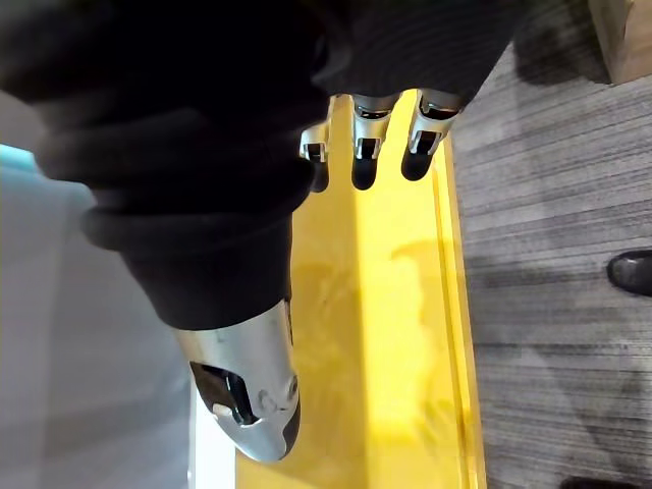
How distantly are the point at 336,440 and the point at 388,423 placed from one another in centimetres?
9.9

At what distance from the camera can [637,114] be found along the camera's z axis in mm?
483

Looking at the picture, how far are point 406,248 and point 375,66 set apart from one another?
39.9 centimetres

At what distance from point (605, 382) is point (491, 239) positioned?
28.1 cm

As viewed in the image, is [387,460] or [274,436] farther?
[387,460]

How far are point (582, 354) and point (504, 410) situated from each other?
158mm

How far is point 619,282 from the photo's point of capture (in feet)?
1.550

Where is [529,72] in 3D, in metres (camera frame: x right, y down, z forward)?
(0.405, -0.347, 0.587)

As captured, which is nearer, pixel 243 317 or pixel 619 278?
pixel 243 317

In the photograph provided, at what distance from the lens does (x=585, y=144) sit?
20.58 inches

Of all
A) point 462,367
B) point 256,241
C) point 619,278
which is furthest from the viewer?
point 619,278

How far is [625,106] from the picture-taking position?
49.3 centimetres

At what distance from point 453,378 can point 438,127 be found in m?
0.363

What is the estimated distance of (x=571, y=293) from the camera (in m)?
0.512

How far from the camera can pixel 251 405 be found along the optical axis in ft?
0.273

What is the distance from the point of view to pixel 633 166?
1.583ft

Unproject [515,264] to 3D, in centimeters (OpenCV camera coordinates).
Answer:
(36.2, 1.8, 56.3)

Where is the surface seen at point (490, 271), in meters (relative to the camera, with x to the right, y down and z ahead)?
(0.329, 0.032, 0.586)

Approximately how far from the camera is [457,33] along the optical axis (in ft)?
0.240

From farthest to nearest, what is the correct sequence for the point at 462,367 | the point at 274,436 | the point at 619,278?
the point at 619,278 → the point at 462,367 → the point at 274,436

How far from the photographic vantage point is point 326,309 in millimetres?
529

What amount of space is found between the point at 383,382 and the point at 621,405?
0.368 metres

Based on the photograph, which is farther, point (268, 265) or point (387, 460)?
point (387, 460)
